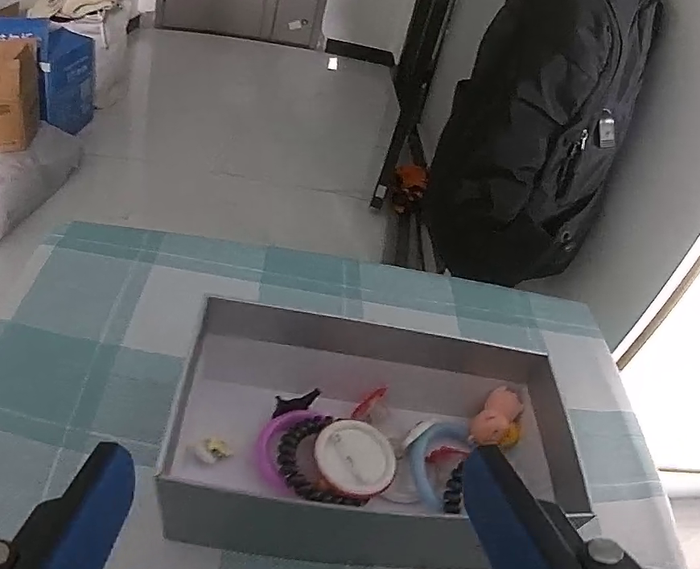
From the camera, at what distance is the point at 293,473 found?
0.211m

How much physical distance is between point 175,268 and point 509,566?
0.289 m

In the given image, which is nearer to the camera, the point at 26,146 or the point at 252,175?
the point at 26,146

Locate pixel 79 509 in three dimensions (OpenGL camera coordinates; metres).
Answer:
(-0.048, -0.040, -0.072)

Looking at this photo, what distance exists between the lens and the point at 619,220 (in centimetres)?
51.2

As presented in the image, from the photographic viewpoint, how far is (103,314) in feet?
0.891

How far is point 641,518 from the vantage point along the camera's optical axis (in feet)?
0.832

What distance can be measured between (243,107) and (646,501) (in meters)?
1.624

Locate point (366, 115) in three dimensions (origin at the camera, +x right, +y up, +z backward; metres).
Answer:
(0.071, 0.631, -1.781)

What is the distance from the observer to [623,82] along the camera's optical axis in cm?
43.7

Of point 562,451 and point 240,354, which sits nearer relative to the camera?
point 562,451

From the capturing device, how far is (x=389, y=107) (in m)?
1.923

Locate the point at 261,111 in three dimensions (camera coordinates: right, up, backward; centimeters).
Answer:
(-28.9, 59.2, -159.5)

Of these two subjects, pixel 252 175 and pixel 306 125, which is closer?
pixel 252 175

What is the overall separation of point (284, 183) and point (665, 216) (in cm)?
99.2

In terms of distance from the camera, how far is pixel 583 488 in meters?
0.192

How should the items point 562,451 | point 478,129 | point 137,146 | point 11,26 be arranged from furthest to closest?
point 137,146 > point 11,26 > point 478,129 > point 562,451

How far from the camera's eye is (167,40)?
2.043 m

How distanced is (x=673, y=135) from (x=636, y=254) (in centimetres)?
13.7

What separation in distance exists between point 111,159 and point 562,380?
1.206 metres

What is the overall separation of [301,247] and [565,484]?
3.014 ft

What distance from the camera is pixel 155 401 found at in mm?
239

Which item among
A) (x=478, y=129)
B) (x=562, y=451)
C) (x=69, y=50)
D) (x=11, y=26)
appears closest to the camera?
(x=562, y=451)
